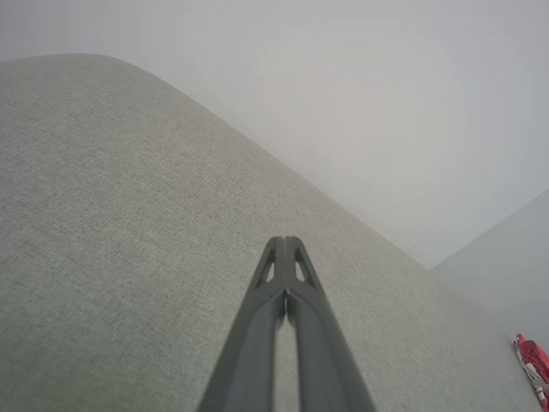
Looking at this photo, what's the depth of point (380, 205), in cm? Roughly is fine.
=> 73 cm
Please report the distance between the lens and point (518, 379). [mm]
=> 405 mm
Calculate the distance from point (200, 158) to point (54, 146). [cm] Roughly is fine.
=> 13 cm
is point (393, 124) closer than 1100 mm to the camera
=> yes
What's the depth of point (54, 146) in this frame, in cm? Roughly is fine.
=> 23 cm
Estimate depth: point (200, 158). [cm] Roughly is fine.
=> 33 cm
